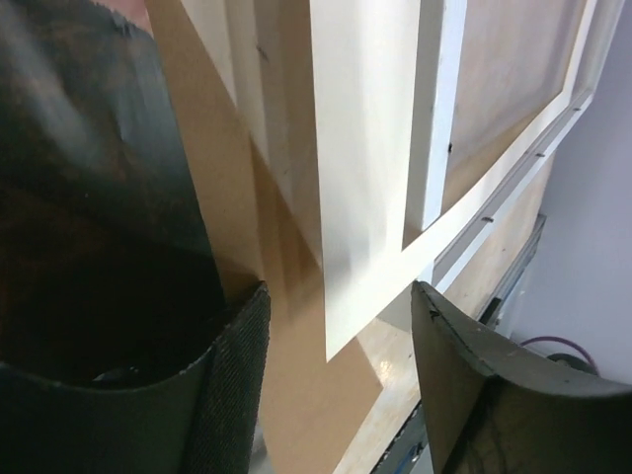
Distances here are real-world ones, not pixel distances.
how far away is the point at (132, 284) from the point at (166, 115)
0.043 m
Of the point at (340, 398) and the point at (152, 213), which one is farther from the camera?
the point at (340, 398)
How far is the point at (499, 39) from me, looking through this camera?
0.253 m
